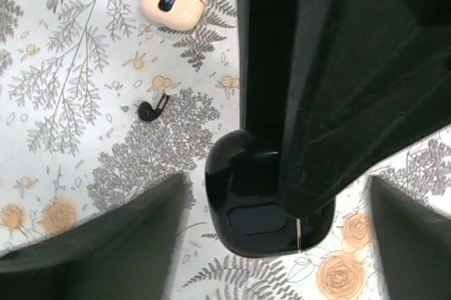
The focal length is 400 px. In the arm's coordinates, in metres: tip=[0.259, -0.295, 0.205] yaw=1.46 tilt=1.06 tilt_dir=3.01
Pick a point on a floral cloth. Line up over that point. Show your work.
Floral cloth: pixel (29, 57)
Where the gripper would land: (274, 183)
Gap right in the image ≈ -0.215 m
Gap up in the image ≈ 0.122 m
Image right, in the arm's axes = (cos(yaw), sin(yaw)) = (cos(1.46), sin(1.46)) = (0.111, 0.994)
Image up, in the arm's axes = (-sin(yaw), cos(yaw)) = (-0.994, 0.111)
Move = gap right × image right + gap up × image up = -0.215 × (0.111, 0.994) + 0.122 × (-0.994, 0.111) = (-0.145, -0.200) m
New position = tip + move = (0.259, -0.295) + (-0.145, -0.200) = (0.114, -0.495) m
Distance to move = √((-0.145)² + (-0.200)²) = 0.247 m
Already lined up (within 0.02 m)? 0.247 ≥ 0.02, so no
